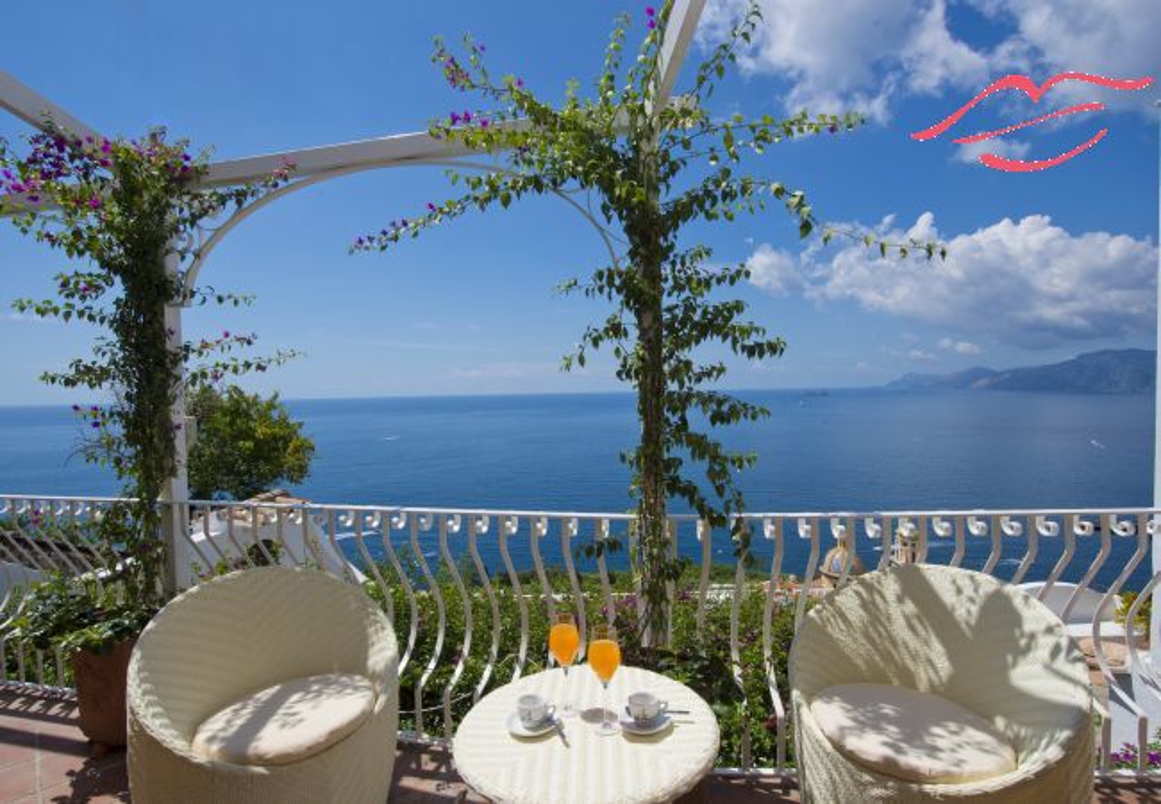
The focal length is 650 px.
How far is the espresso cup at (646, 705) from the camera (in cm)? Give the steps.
Edges: (625, 707), (667, 707)
Actual span ≈ 10.6 cm
Apparent span = 667 - 625 = 42 px
Distance from the camera = focal length * actual span / apparent span = 650 * 10.6 / 42 = 164.0 cm
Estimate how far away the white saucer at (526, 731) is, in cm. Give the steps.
Edges: (507, 725), (556, 728)
Actual span ≈ 12.3 cm
Apparent span = sqrt((556 - 507)^2 + (728 - 725)^2) = 49 px
Distance from the camera = focal length * actual span / apparent span = 650 * 12.3 / 49 = 163.2 cm
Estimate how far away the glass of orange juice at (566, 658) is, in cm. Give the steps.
Edges: (561, 613), (572, 716)
Actual span ≈ 28.1 cm
Apparent span = sqrt((572 - 561)^2 + (716 - 613)^2) = 104 px
Distance from the camera = focal length * actual span / apparent span = 650 * 28.1 / 104 = 175.6 cm
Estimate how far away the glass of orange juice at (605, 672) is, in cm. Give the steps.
Edges: (605, 625), (605, 734)
Actual span ≈ 28.2 cm
Apparent span = 734 - 625 = 109 px
Distance from the camera = focal length * actual span / apparent span = 650 * 28.2 / 109 = 168.2 cm
